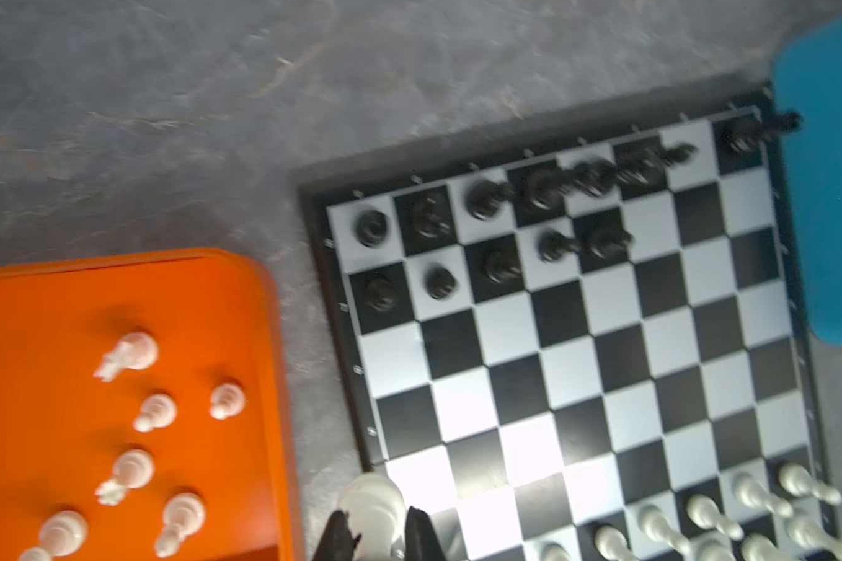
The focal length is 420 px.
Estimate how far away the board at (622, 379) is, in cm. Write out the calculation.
Actual size ≈ 27.4 cm
Endpoints: (358, 440), (806, 338)
Size in pixels = √((806 - 358)² + (440 - 338)²) = 459 px
Distance from the camera = focal length · actual size / size in pixels = 420 · 27.4 / 459 = 25.1 cm
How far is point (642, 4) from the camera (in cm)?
24.7
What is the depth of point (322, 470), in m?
0.233
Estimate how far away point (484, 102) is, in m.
0.237
